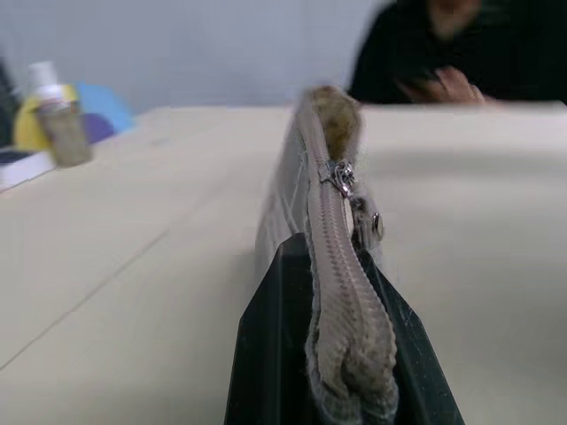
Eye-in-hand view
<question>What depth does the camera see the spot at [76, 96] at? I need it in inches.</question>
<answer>21.8 inches</answer>
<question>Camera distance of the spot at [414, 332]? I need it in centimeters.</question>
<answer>6.2 centimeters</answer>
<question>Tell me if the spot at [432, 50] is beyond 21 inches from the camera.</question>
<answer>yep</answer>
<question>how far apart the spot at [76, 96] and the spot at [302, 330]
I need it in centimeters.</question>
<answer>62.7 centimeters</answer>
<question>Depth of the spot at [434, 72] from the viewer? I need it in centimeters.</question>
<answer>86.7 centimeters</answer>
